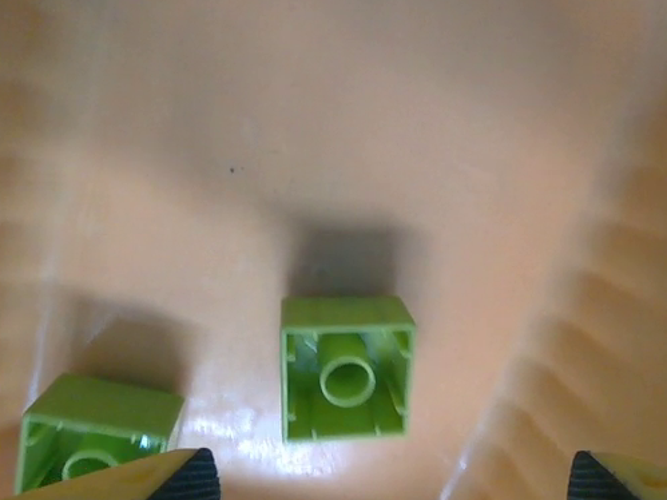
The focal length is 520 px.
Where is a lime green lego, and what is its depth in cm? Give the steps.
Pixel: (346, 346)
Endpoints: (347, 299), (349, 436)
Apparent span = sqrt((349 - 347)**2 + (436 - 299)**2) = 137 px
Real span ~ 3.5 cm
Distance from the camera = focal length * real span / apparent span = 520 * 3.5 / 137 = 13.3 cm
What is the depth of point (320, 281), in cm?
14.1
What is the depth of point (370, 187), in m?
0.135
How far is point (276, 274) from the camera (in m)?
0.138
